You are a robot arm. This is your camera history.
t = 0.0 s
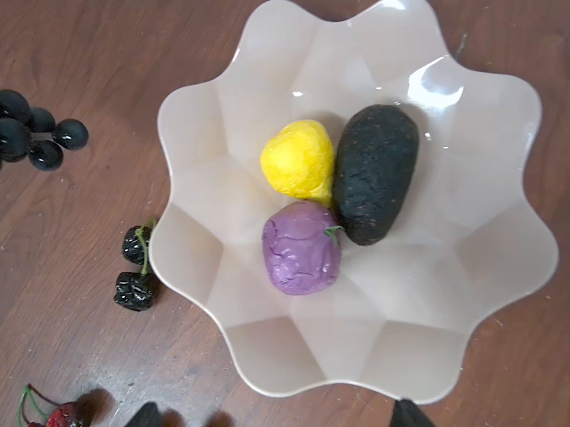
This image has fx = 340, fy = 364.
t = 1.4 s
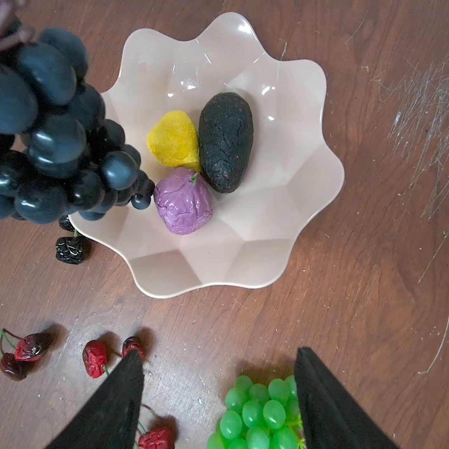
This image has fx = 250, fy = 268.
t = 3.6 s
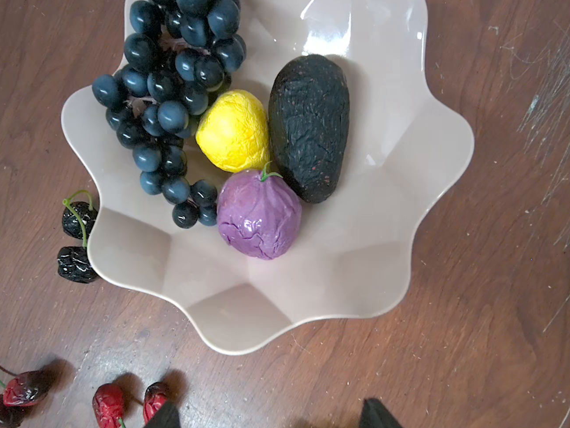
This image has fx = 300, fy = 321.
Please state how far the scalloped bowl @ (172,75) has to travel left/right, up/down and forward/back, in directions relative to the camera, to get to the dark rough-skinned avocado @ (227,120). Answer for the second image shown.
Right by 0.058 m, down by 0.060 m, back by 0.041 m.
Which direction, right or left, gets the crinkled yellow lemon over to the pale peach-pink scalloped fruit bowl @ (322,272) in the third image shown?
Right.
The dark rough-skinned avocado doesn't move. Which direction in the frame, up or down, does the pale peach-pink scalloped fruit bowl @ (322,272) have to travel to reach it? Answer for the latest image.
Up.
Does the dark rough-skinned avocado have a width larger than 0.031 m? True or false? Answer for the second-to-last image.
True.
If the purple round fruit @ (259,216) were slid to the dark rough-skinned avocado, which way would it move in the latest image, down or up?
Up.
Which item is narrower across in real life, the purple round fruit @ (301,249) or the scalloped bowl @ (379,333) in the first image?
The purple round fruit.
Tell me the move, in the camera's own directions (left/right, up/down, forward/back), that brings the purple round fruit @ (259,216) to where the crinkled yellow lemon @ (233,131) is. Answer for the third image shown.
Left by 0.018 m, up by 0.054 m, forward by 0.012 m.
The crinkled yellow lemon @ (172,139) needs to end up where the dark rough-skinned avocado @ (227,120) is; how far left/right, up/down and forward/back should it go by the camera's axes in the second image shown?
Right by 0.052 m, up by 0.013 m, back by 0.010 m.
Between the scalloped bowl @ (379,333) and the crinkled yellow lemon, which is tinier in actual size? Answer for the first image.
The crinkled yellow lemon.
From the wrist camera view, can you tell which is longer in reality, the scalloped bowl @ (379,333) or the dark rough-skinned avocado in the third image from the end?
The scalloped bowl.
